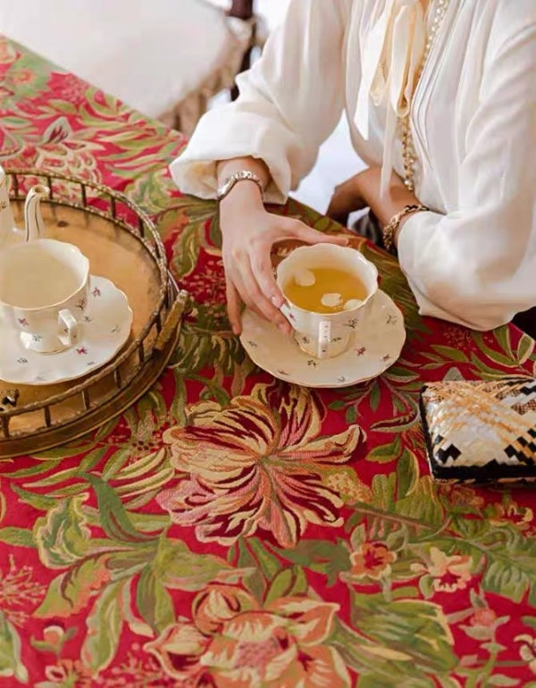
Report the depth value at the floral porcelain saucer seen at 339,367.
1.26 meters
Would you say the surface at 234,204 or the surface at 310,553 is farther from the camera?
the surface at 234,204
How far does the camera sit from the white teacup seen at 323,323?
1.23 meters
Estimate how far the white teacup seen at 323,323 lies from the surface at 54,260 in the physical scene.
0.25 meters
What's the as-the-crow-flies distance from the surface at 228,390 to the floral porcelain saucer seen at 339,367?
0.10 meters
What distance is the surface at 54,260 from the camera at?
1.26 meters
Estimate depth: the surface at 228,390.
1.25 meters
